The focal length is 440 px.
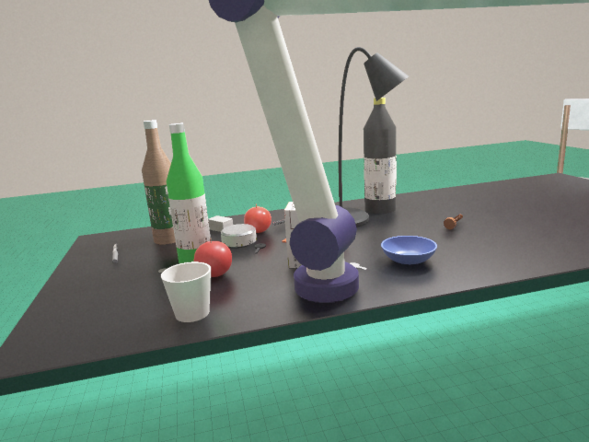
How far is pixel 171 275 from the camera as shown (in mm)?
755

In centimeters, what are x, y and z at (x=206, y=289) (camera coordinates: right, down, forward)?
(-14.5, 11.3, 72.8)

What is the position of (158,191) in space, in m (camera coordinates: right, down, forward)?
(-0.329, -0.072, 1.067)

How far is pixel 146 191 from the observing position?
107.8 cm

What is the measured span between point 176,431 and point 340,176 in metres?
0.954

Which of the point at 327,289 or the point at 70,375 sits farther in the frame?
the point at 327,289

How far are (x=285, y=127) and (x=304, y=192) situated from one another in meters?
0.111

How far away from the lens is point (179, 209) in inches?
36.25

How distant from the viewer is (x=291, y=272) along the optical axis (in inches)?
35.24

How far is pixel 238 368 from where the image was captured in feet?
5.498

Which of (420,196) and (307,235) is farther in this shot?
(420,196)

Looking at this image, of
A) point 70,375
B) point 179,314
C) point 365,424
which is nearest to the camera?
point 70,375

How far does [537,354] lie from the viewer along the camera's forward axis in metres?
1.640

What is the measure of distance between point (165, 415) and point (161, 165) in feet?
2.897

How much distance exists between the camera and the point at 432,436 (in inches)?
51.35

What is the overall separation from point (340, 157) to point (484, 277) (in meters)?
0.480

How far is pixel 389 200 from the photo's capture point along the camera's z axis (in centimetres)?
122.3

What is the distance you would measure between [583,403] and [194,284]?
135.3 centimetres

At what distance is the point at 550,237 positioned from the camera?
0.982 meters

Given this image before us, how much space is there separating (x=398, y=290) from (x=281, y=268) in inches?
9.84

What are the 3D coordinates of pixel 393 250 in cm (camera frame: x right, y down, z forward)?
(21.1, 6.2, 94.1)

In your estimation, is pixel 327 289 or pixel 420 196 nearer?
pixel 327 289

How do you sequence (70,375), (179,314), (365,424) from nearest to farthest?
(70,375)
(179,314)
(365,424)
